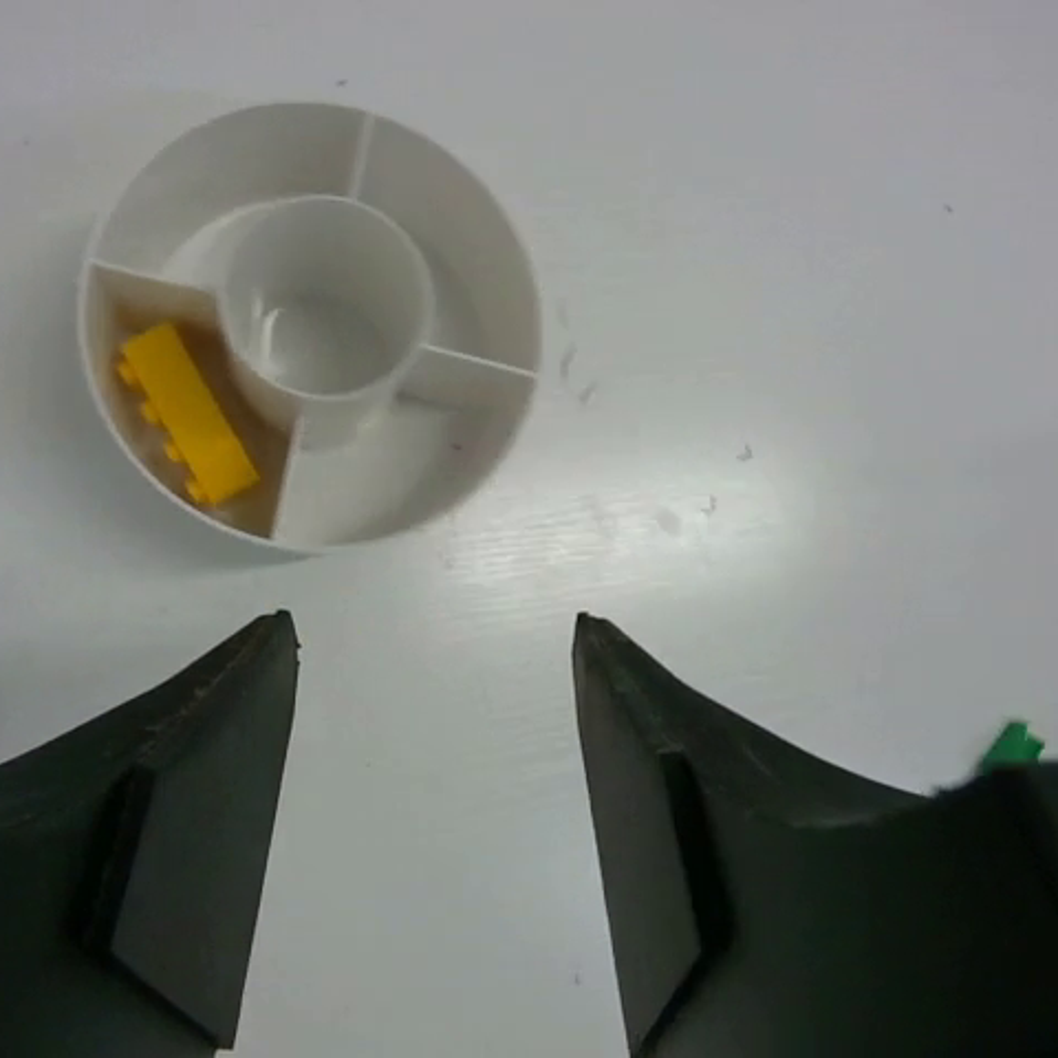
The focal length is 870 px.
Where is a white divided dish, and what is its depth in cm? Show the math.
Pixel: (342, 281)
Endpoints: (154, 484), (469, 170)
Size in pixels = √((469 - 154)² + (484 - 170)²) = 445 px
True size ≈ 15.3 cm
Distance from the camera = focal length × true size / size in pixels = 870 × 15.3 / 445 = 29.9 cm
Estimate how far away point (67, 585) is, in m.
0.341
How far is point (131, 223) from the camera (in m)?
0.281
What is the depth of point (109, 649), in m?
0.343
